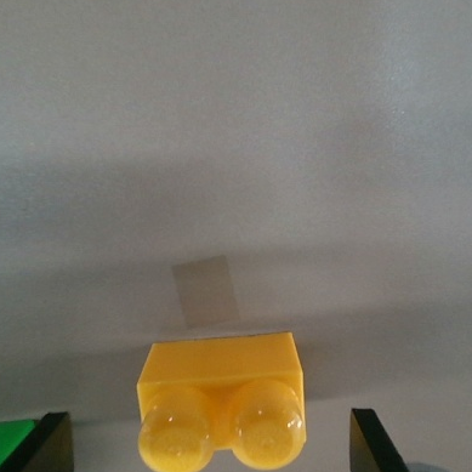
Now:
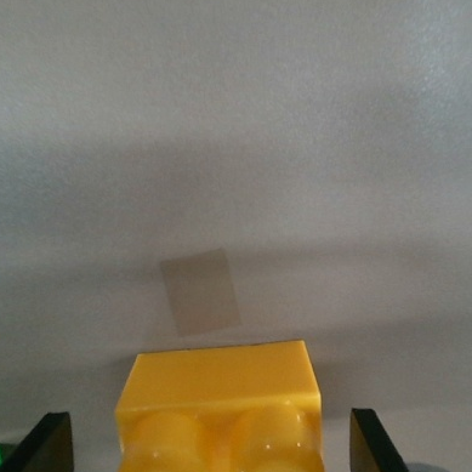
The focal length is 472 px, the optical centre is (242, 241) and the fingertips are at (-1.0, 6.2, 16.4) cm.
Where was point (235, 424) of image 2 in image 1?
[234, 395]
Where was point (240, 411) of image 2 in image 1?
[238, 385]
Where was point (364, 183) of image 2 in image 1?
[341, 202]
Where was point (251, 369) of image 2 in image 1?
[247, 354]
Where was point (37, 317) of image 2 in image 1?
[68, 312]
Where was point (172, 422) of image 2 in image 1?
[183, 393]
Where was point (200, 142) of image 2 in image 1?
[206, 168]
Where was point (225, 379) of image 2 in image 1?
[225, 361]
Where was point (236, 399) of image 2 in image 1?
[234, 376]
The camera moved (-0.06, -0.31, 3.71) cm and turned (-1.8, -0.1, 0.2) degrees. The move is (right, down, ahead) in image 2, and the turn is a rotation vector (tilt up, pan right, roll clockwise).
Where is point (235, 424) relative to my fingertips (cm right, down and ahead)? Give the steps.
Same point in image 1: (234, 395)
Lens distortion: small
Without the rotation = (234, 395) rotated by (1.8, 0.1, -0.2) degrees = (235, 379)
Disparity in y = 379 - 424 = -45 px
Pixels from centre = 379 - 241 = 138 px
Depth = (focal length * move down - pixels from centre * move ahead) / disparity = (472 * (-0.31) - 138 * 3.71) / (-45) = (-146.32 - 511.98) / (-45) = -658.3 / (-45) = 14.6 cm
Right of the camera = (x - centre x) * depth / focal length = (235 - 242) * 14.6 / 472 = -0.2 cm
Down from the camera = (y - centre y) * depth / focal length = (424 - 241) * 14.6 / 472 = 5.7 cm
From the fingertips = (right, down, depth) - fingertips = (-0.2, 5.7, 14.6) - (-1.0, 6.2, 16.4) = (0.8, -0.5, -1.8) cm
Would the fingertips close on that exact spot? yes
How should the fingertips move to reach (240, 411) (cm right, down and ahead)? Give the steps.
Same point in image 1: (238, 385)
Lens distortion: small
Without the rotation = (238, 385) rotated by (1.8, 0.1, -0.2) degrees = (239, 369)
Disparity in y = 369 - 411 = -42 px
Pixels from centre = 369 - 241 = 128 px
Depth = (focal length * move down - pixels from centre * move ahead) / disparity = (472 * (-0.31) - 128 * 3.71) / (-42) = (-146.32 - 474.88) / (-42) = -621.2 / (-42) = 14.8 cm
Right of the camera = (x - centre x) * depth / focal length = (240 - 242) * 14.8 / 472 = -0.1 cm
Down from the camera = (y - centre y) * depth / focal length = (411 - 241) * 14.8 / 472 = 5.3 cm
From the fingertips = (right, down, depth) - fingertips = (-0.1, 5.3, 14.8) - (-1.0, 6.2, 16.4) = (0.9, -0.9, -1.6) cm
Would the fingertips close on that exact spot? yes
